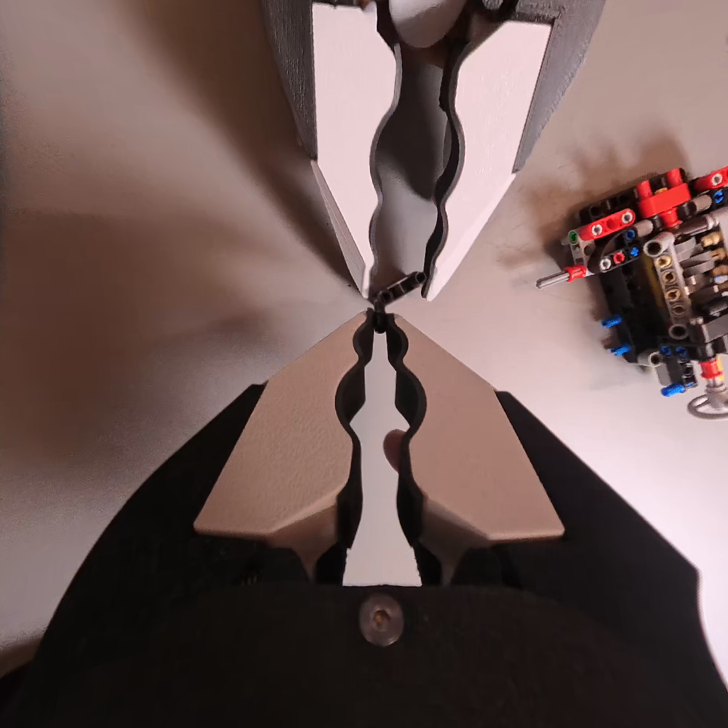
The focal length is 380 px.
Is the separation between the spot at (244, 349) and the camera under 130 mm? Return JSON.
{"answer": false}
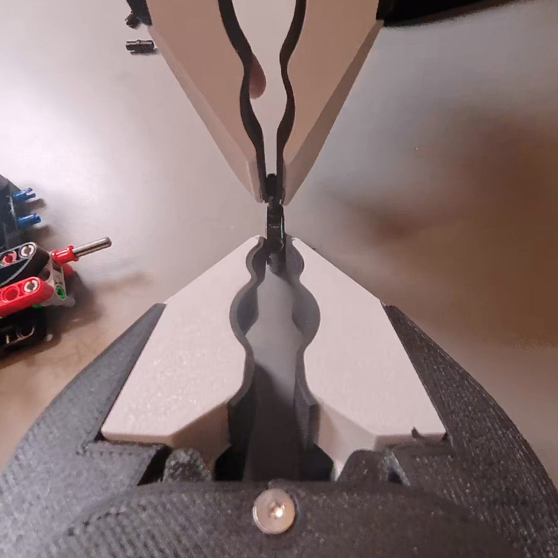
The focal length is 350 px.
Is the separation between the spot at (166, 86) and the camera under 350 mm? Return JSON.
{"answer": true}
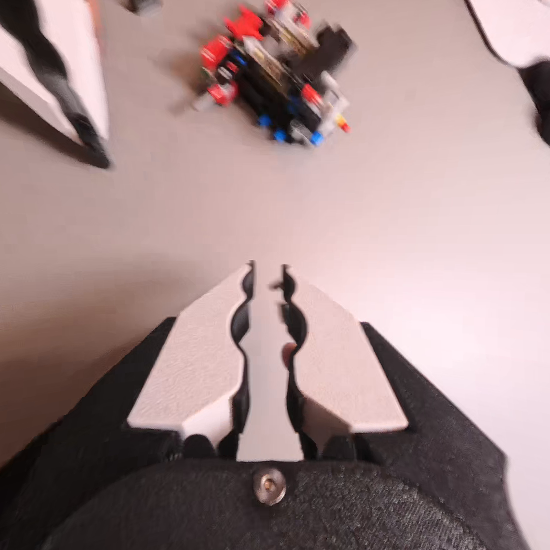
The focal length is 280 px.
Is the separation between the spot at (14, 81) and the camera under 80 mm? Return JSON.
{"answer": false}
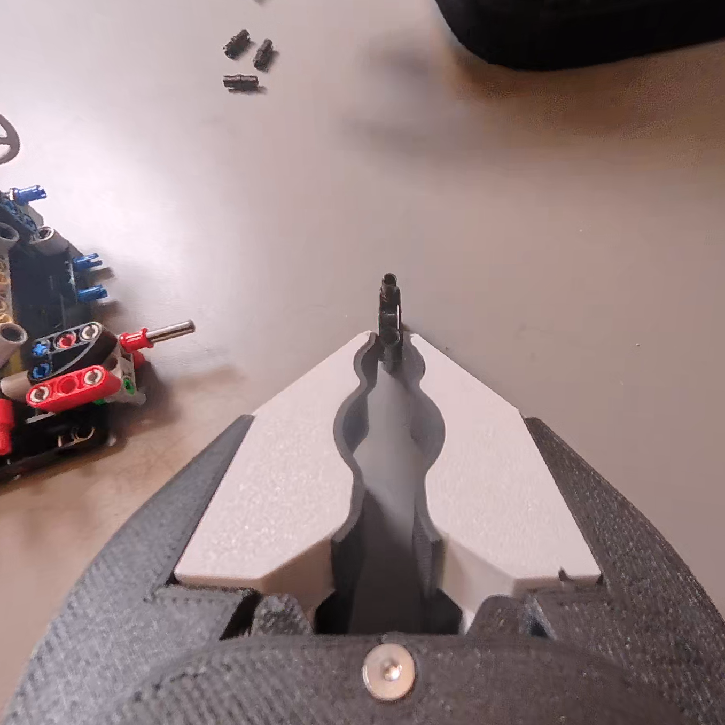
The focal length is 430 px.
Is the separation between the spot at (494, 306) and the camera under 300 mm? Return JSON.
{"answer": true}
